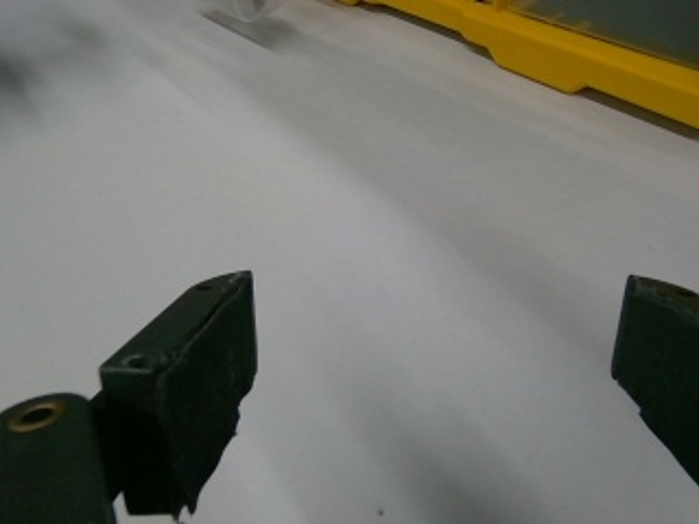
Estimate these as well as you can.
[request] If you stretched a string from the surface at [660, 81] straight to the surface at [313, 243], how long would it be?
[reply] ~16.7 cm
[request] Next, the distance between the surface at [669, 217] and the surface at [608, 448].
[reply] ~9.8 cm
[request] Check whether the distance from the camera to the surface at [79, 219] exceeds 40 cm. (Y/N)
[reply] N
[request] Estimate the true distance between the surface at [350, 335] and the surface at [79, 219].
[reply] ~16.6 cm
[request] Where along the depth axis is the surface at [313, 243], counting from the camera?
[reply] ~20.6 cm
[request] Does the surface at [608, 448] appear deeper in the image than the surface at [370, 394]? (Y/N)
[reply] N
